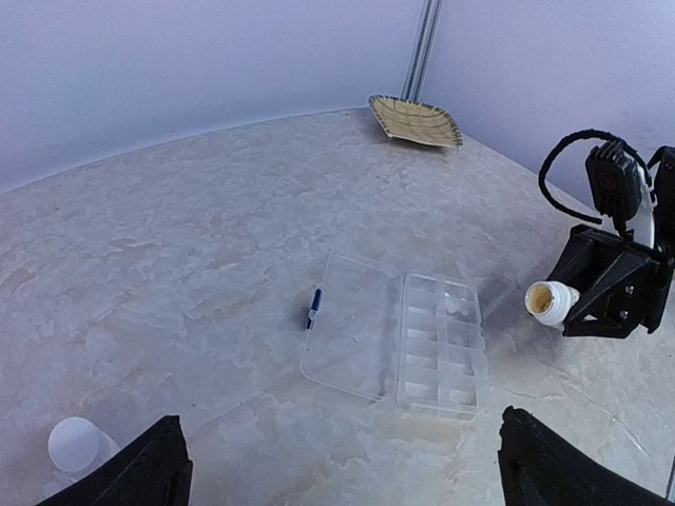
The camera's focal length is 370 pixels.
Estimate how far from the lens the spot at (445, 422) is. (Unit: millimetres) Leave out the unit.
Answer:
231
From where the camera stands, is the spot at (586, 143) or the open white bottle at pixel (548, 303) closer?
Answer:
open white bottle at pixel (548, 303)
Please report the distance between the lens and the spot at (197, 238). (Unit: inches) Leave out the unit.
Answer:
13.2
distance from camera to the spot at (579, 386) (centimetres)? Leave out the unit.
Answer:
26.5
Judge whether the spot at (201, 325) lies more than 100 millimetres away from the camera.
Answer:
yes
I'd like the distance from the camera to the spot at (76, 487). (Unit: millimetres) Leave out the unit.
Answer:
53
